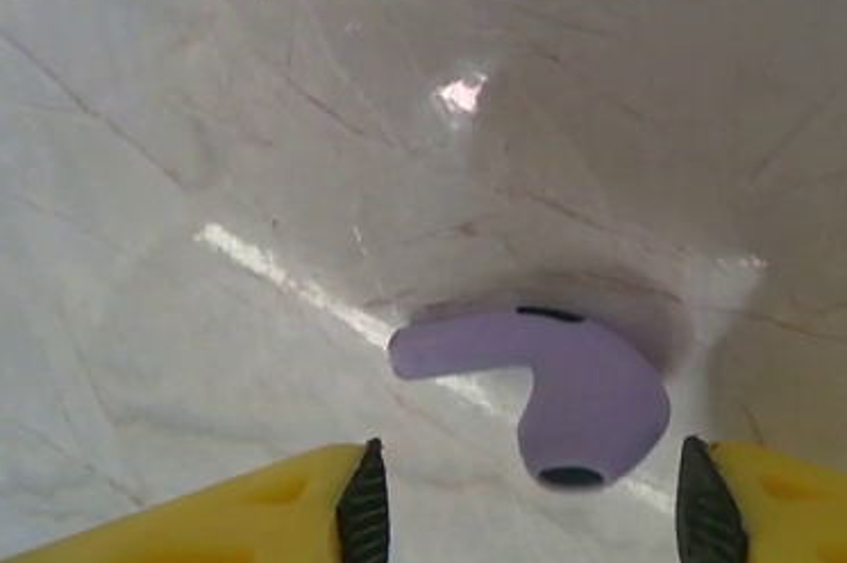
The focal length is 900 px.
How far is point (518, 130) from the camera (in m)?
0.088
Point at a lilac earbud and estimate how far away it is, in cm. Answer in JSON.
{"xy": [596, 416], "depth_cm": 8.7}
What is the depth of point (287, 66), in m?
0.095
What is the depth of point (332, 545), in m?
0.071
